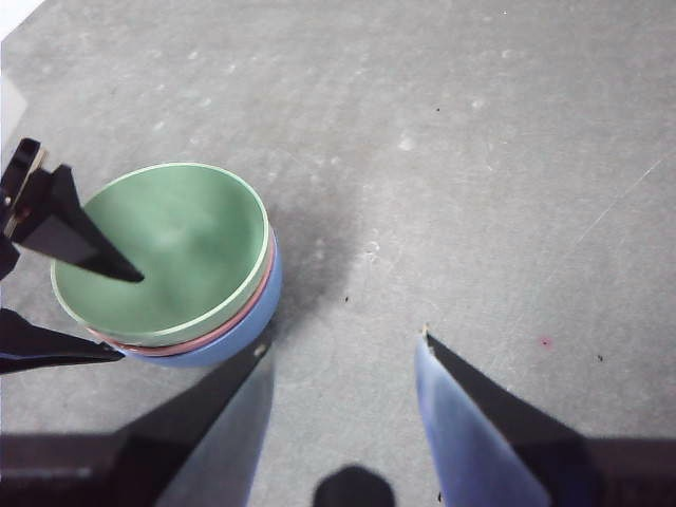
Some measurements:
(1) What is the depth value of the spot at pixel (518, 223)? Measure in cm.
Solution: 40.9 cm
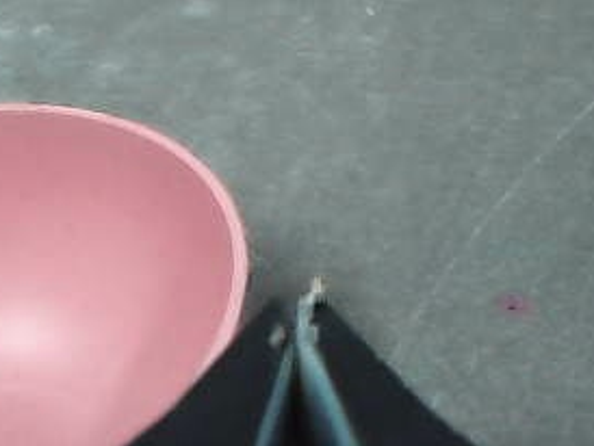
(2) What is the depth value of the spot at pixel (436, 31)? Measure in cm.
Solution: 44.1 cm
